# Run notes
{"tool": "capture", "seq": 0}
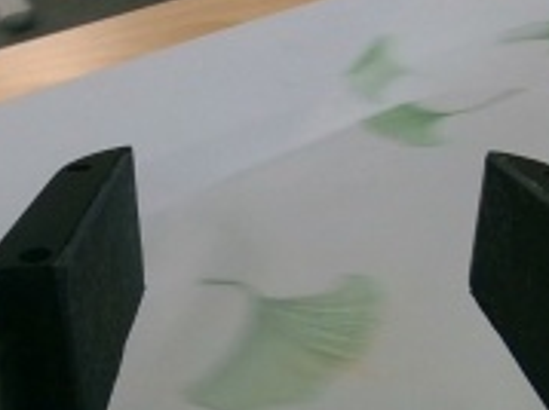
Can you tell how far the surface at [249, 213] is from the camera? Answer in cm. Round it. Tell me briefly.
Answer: I'd estimate 27 cm.
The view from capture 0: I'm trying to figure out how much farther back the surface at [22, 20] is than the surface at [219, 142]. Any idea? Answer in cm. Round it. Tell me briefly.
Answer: Close to 104 cm.
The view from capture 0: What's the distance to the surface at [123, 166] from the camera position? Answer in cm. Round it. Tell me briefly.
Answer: The depth is 10 cm.
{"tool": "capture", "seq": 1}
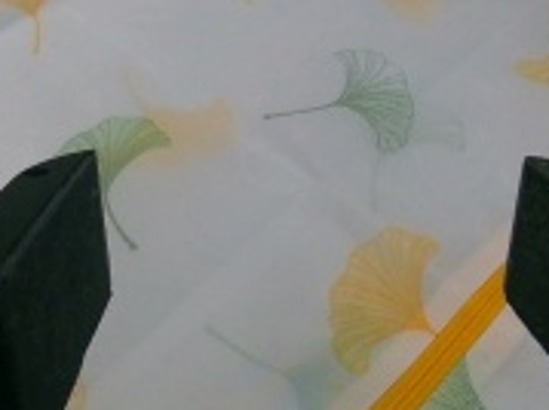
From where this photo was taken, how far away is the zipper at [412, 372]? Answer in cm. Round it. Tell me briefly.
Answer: Approximately 21 cm.
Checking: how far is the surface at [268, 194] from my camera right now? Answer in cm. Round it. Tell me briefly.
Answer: It's about 25 cm away.
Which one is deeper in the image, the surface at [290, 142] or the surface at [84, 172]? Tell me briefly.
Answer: The surface at [290, 142] is more distant.
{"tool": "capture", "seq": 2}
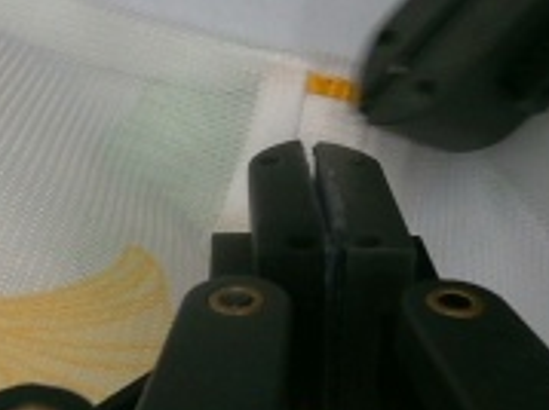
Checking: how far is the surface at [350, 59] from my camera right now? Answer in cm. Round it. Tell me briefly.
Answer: Looks like 13 cm.
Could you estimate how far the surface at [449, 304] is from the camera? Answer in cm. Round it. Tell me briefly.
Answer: I'd estimate 7 cm.
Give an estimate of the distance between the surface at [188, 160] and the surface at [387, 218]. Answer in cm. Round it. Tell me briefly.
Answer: roughly 4 cm
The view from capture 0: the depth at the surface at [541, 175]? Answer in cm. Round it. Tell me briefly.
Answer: Estimated at 10 cm.
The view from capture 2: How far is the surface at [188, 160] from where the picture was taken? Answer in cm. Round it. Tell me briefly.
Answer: Roughly 11 cm.
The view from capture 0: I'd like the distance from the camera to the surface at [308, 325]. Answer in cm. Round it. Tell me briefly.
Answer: The depth is 24 cm.
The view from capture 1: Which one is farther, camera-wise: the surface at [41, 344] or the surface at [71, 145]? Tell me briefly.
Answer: The surface at [71, 145] is farther.
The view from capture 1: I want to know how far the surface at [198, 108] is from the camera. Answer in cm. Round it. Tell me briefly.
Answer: About 27 cm.
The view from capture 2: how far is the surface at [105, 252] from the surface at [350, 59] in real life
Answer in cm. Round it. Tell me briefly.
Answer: The distance is about 6 cm.
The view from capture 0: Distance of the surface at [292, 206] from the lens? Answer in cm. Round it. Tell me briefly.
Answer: Looks like 28 cm.
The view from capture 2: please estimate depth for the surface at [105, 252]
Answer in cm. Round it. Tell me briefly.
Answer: 10 cm from the camera.
